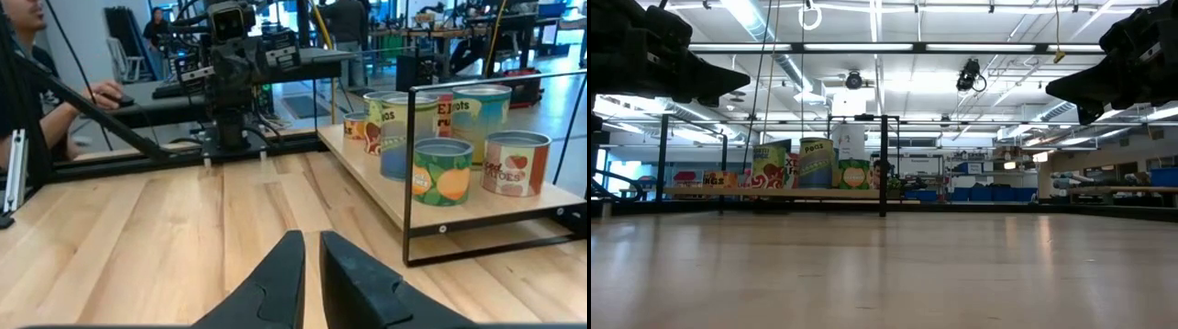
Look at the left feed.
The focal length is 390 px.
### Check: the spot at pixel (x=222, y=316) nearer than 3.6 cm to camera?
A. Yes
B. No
B. No

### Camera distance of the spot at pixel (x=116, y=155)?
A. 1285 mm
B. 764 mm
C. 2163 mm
B. 764 mm

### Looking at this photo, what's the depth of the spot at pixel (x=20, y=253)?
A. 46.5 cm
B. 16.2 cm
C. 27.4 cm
A. 46.5 cm

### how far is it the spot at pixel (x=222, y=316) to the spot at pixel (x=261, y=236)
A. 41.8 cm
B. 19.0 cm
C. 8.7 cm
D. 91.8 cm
A. 41.8 cm

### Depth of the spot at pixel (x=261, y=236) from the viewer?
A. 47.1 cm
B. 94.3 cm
A. 47.1 cm

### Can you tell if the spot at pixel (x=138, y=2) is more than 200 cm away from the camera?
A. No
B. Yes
B. Yes

